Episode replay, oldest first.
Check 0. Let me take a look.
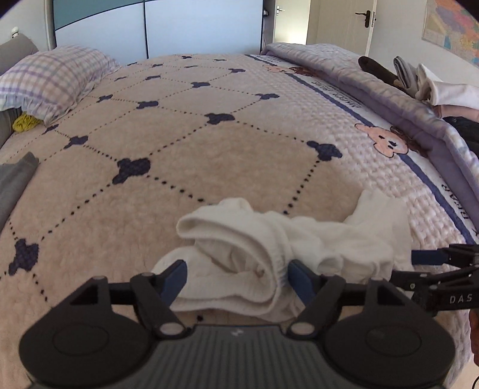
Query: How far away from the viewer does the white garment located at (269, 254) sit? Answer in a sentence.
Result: The depth is 144 mm.
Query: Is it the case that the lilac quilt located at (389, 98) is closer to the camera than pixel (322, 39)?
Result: yes
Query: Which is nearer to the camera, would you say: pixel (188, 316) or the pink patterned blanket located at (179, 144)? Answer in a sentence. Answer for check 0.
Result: Pretty sure it's pixel (188, 316).
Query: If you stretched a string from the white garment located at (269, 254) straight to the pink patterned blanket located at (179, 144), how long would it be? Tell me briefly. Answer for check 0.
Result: Around 275 mm, point to point.
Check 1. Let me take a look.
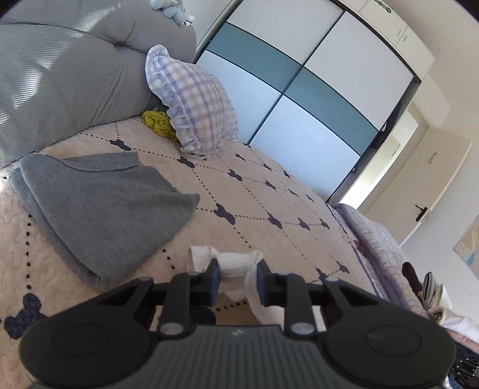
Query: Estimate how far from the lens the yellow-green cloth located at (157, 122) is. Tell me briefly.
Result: Depth: 693 mm.
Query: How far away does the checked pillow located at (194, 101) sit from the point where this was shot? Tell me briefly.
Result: Somewhere near 672 mm.
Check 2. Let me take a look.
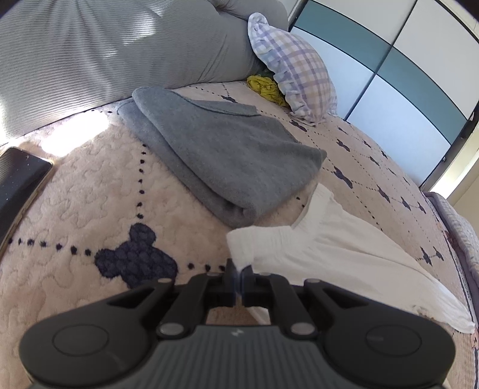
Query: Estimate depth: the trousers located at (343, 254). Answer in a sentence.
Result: The depth is 238 mm.
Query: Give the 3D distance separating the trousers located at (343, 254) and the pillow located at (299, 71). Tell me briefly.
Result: Around 624 mm.
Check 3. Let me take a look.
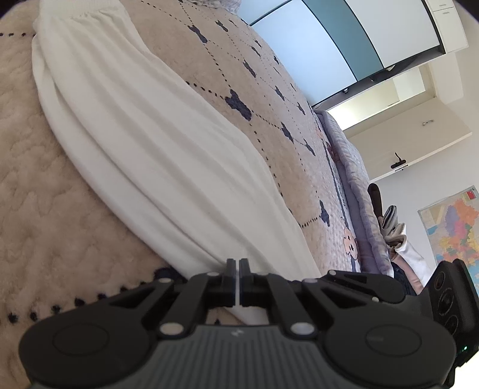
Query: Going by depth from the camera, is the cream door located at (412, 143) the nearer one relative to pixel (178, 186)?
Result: no
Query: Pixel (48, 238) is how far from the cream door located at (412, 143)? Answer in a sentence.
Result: It comes to 2749 mm.
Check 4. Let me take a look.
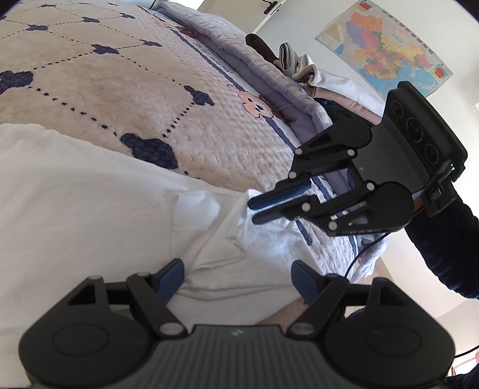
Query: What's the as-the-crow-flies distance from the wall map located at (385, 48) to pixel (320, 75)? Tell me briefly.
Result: Estimated: 1584 mm.
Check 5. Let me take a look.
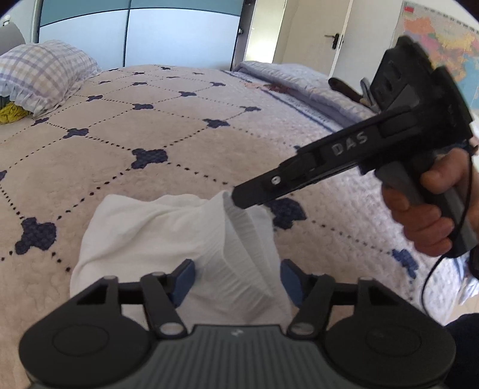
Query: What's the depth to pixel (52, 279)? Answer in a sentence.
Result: That's 153 mm.
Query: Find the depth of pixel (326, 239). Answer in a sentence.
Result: Its depth is about 266 mm.
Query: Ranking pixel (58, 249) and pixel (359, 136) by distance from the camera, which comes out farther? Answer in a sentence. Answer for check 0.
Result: The farther one is pixel (359, 136).
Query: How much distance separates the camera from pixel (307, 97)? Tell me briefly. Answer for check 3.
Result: About 1706 mm.
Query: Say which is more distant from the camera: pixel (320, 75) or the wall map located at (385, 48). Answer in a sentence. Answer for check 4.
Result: I think the wall map located at (385, 48).
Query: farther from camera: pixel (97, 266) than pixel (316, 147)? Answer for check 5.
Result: yes
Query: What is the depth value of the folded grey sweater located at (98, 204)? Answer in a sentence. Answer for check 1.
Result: It's 280 mm away.
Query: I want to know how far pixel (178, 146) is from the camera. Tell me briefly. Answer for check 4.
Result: Approximately 245 mm.
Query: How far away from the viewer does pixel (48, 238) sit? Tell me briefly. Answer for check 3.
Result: Around 83 mm.
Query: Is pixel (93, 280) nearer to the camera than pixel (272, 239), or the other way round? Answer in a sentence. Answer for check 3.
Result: Pixel (93, 280) is nearer.
